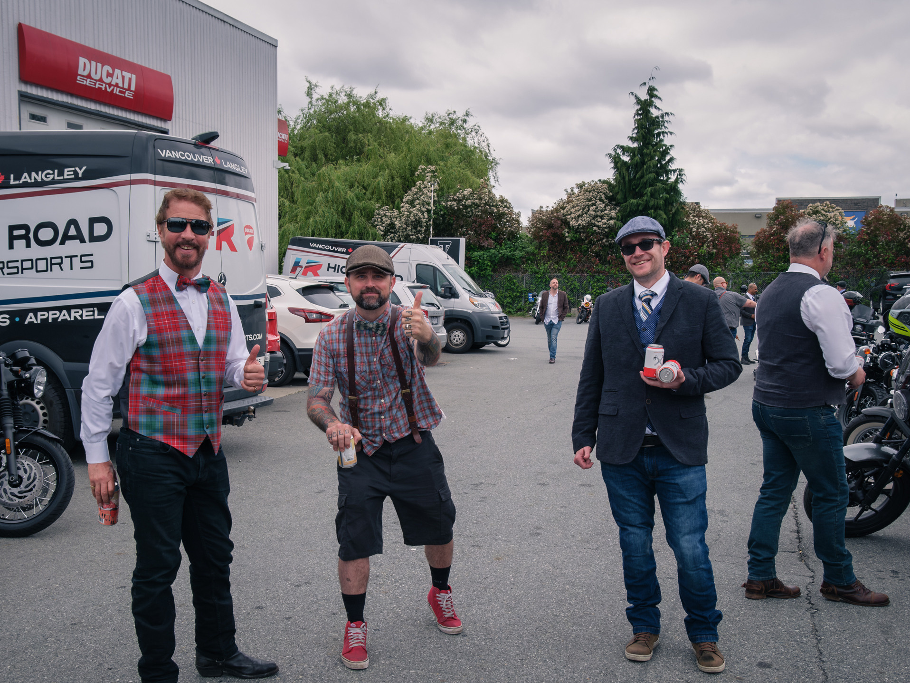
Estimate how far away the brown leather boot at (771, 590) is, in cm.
426.5
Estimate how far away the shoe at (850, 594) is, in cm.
427.0
